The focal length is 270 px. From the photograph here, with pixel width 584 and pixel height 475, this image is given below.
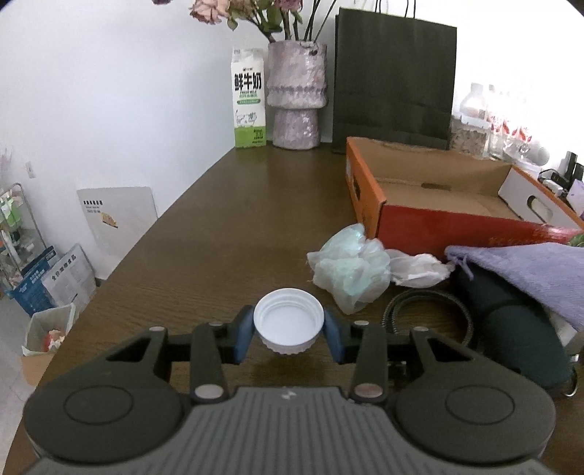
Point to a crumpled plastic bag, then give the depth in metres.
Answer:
[350, 270], 0.182 metres

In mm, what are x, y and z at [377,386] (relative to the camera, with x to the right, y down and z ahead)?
(23, 36, 61)

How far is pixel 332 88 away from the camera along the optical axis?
530 millimetres

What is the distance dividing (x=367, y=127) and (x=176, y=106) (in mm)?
519

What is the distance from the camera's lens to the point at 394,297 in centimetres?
20.4

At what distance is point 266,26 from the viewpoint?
411mm

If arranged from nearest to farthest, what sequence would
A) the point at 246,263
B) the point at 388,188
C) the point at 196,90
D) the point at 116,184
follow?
1. the point at 246,263
2. the point at 388,188
3. the point at 196,90
4. the point at 116,184

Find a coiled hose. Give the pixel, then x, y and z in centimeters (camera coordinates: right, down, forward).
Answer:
[427, 311], at (11.7, 5.6, 20.6)

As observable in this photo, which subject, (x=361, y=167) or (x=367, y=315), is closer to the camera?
(x=367, y=315)

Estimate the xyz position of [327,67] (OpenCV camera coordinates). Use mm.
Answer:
(84, -394, 512)

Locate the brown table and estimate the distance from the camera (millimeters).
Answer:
(226, 227), 317 millimeters

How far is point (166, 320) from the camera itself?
8.02 inches

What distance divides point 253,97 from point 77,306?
1240 millimetres

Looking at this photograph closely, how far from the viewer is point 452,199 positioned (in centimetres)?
38.2

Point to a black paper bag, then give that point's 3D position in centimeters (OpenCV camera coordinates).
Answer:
[394, 77], at (21.2, -33.9, 44.7)

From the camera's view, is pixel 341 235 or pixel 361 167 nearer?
pixel 341 235

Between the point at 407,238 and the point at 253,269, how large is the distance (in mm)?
143

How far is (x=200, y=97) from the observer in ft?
2.07

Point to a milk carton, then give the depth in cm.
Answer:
[248,99], 53.2 cm

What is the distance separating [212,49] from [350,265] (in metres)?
0.68

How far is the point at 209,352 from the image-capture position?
0.262 ft

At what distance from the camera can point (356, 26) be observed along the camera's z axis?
0.40 meters

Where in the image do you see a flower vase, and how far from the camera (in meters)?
(296, 95), 0.492 meters
